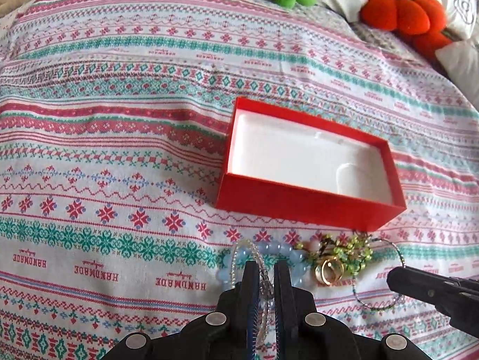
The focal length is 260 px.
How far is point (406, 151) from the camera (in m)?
0.360
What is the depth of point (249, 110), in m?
0.246
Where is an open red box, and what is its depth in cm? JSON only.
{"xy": [304, 203], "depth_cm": 22.2}
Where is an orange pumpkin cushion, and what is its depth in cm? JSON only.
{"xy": [402, 15], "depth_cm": 57.5}
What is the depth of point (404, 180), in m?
0.336
